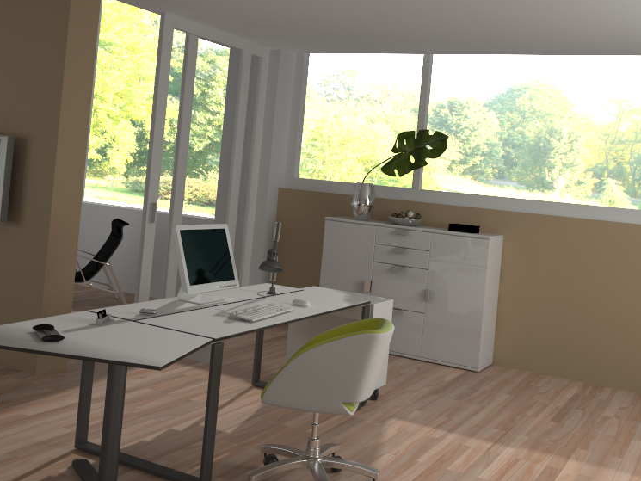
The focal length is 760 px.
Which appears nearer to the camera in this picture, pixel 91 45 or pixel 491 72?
pixel 91 45

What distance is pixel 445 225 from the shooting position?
6600mm

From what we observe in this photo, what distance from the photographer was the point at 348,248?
6.66 metres

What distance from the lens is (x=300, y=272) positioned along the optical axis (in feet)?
24.1

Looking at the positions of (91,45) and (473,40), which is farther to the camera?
(473,40)

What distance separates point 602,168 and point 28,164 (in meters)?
4.33

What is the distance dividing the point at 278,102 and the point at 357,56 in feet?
2.90

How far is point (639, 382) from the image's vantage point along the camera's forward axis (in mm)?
5865

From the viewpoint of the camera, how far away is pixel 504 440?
4.57 metres

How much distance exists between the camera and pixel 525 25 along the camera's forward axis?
5065mm

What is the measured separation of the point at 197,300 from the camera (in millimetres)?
4363

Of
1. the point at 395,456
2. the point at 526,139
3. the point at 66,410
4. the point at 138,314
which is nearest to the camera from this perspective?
the point at 138,314

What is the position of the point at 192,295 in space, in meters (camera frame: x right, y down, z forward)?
(-0.74, 0.31, 4.47)

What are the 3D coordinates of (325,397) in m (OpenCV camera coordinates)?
(0.03, 0.69, 3.45)

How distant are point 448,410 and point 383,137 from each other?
2829mm

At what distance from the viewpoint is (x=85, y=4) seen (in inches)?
199

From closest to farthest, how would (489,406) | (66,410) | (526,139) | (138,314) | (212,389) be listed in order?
(212,389) < (138,314) < (66,410) < (489,406) < (526,139)

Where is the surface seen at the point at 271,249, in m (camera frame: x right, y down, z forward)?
(-0.28, 0.05, 4.43)

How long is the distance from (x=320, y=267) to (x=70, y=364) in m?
2.55

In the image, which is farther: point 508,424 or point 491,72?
point 491,72

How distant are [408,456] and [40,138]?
3111 mm

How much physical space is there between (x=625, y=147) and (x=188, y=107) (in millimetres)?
3582

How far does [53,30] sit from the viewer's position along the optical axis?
5.02 metres
